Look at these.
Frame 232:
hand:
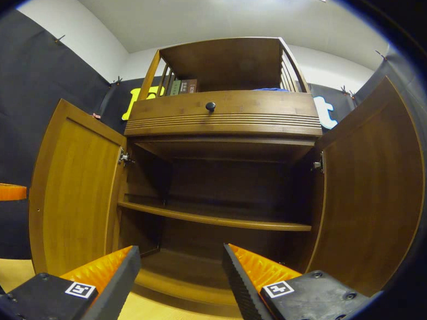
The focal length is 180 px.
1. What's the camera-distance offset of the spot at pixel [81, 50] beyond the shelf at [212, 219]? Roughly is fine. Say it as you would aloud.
Sixty-nine centimetres.
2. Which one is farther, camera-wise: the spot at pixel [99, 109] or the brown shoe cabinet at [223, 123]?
The spot at pixel [99, 109].
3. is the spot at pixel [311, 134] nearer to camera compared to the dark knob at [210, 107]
Yes.
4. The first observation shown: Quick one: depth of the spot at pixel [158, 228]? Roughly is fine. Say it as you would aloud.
Sixty-eight centimetres.
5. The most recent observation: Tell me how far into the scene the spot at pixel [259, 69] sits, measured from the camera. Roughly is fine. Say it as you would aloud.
Seventy-eight centimetres.
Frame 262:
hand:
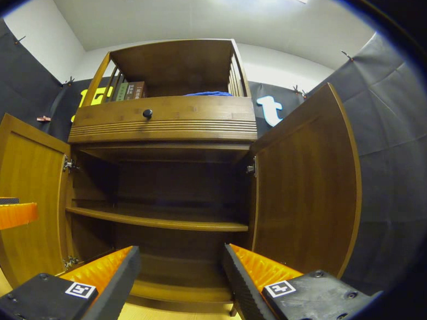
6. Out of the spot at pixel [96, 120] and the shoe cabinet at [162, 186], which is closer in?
The spot at pixel [96, 120].
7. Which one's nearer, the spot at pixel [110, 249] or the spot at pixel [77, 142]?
The spot at pixel [77, 142].
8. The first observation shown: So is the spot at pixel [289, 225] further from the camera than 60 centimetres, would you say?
No.
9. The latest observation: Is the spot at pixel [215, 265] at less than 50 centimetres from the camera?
No.
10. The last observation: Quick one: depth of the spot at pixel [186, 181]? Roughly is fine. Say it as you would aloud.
Seventy-six centimetres.
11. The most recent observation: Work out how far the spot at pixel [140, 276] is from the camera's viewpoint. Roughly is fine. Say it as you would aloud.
Forty-five centimetres.
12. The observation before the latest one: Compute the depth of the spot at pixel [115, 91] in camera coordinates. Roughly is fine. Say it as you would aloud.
One hundred twelve centimetres.
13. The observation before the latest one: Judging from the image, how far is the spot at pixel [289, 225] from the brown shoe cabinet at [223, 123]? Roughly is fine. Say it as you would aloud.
Thirty-two centimetres.
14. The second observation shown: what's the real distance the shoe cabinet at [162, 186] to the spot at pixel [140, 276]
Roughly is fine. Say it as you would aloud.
Forty-six centimetres.
